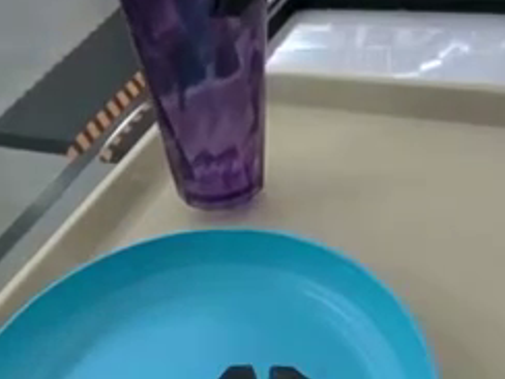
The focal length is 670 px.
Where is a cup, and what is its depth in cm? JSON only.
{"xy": [201, 50], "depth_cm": 38.3}
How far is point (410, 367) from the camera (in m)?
0.33
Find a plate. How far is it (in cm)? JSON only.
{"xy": [205, 301], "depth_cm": 42.2}
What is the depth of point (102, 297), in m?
0.43
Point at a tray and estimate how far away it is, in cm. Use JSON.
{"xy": [491, 191], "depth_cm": 43.3}
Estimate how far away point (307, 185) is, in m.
0.48
